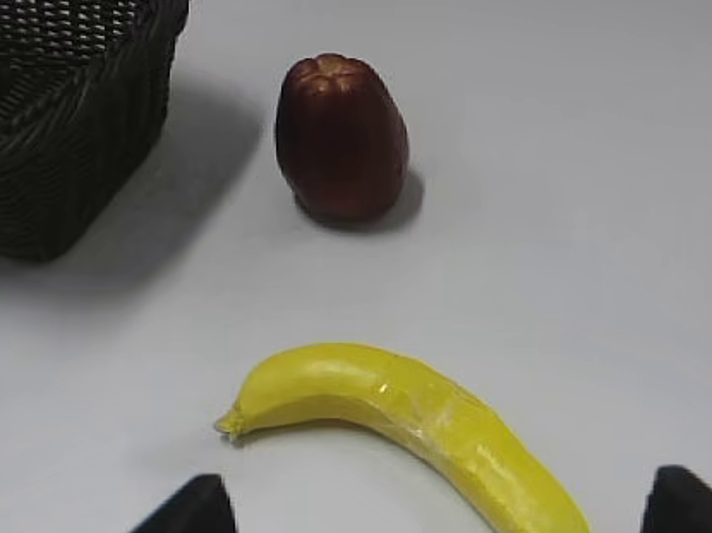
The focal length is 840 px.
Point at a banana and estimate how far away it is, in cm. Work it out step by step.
Position in the image: (371, 388)
Opposite edges: (254, 370), (577, 509)
Size in pixels = √((577 - 254)² + (509 - 370)²) = 352 px
Actual size ≈ 15.3 cm
Depth = focal length · actual size / size in pixels = 840 · 15.3 / 352 = 36.5 cm
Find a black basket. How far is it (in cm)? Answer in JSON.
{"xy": [12, 167], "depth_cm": 35.7}
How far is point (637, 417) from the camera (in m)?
0.397
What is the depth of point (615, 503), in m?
0.370
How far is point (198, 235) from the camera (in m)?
0.453
